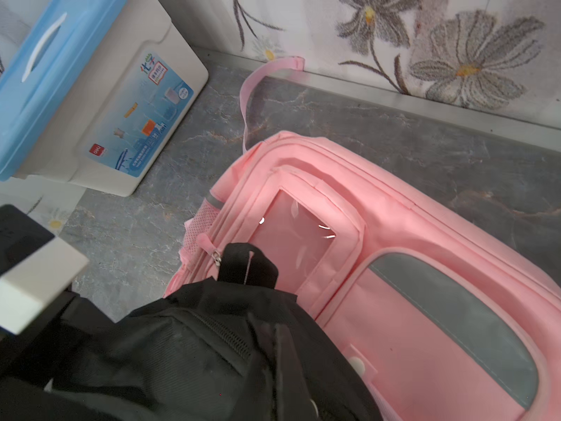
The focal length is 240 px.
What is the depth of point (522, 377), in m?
0.132
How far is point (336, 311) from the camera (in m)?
0.189
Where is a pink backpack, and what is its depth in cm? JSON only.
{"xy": [464, 338], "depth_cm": 14.9}
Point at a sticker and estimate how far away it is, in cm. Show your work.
Position in the image: (148, 101)
Endpoints: (106, 165), (171, 69)
Size in pixels = √((171 - 106)² + (165 - 69)²) = 116 px
Actual size ≈ 18.1 cm
Depth = focal length · actual size / size in pixels = 240 · 18.1 / 116 = 37.4 cm
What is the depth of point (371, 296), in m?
0.180
